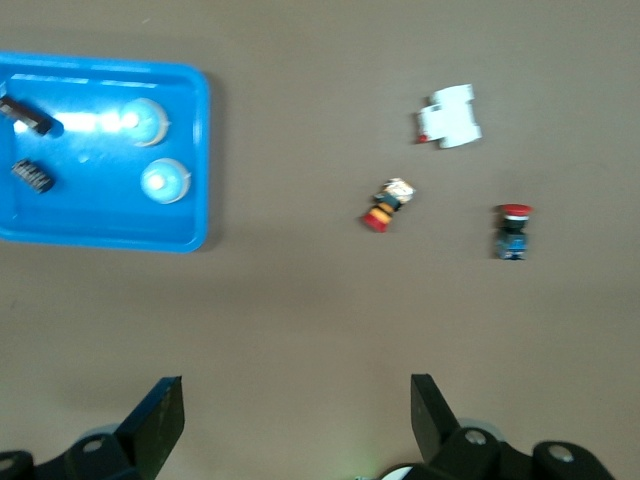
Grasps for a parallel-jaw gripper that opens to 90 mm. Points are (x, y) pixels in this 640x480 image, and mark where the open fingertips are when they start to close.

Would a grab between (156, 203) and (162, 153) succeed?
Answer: Yes

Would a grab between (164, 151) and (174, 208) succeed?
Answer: Yes

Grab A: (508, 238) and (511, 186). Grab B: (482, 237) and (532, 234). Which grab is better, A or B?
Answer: B

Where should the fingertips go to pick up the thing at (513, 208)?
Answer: [[492, 231], [524, 230]]

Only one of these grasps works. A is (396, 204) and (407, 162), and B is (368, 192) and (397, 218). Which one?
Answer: B

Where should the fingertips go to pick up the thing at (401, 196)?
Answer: [[370, 190], [400, 214]]

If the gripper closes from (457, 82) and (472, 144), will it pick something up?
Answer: Yes

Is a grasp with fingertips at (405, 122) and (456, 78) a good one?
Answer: No

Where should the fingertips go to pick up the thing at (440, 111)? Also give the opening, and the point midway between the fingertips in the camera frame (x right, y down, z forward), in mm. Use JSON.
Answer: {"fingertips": [[432, 89], [451, 151]], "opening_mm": 90, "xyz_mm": [170, -171, 547]}

